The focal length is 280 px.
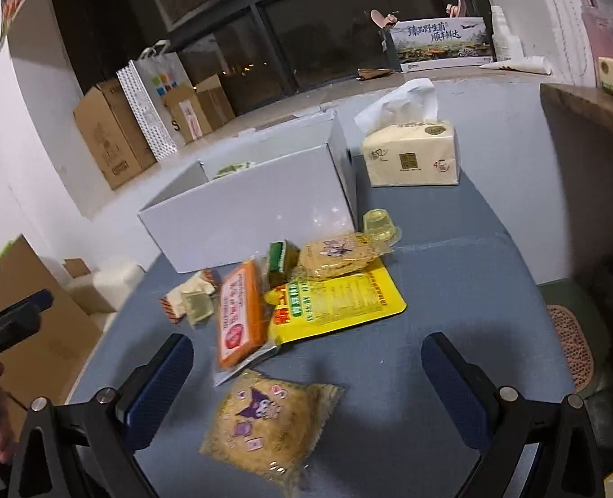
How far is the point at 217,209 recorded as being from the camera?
1.059 ft

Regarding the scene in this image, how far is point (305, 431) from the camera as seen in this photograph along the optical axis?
0.152m

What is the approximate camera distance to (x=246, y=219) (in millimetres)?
326

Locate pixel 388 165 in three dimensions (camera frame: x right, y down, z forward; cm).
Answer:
(11.6, -11.9, 36.9)

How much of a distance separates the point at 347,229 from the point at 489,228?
167mm

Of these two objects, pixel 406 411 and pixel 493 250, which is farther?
pixel 493 250

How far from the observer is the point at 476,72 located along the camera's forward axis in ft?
1.448

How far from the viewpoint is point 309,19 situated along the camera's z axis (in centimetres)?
75.6

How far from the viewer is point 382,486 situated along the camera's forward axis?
118 mm

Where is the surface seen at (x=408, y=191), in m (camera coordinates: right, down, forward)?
(0.145, -0.083, 0.370)

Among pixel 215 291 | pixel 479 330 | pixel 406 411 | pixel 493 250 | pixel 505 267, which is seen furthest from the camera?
pixel 215 291

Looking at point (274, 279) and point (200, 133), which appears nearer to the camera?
point (274, 279)

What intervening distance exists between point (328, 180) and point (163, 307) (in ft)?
0.871

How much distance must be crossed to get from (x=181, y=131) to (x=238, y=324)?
88.4cm

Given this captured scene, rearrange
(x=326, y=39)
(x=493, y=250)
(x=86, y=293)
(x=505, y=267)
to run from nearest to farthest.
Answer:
(x=505, y=267)
(x=493, y=250)
(x=326, y=39)
(x=86, y=293)

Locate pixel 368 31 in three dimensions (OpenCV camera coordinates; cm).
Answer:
(22.3, -78.6, 75.2)

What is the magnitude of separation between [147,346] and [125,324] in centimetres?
9.7

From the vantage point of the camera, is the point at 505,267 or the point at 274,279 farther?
the point at 274,279

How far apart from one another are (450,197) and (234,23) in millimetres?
1048

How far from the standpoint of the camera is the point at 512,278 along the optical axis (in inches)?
7.89

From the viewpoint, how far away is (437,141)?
310 millimetres

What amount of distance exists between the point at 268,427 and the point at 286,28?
1.142 metres

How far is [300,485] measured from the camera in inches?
5.25
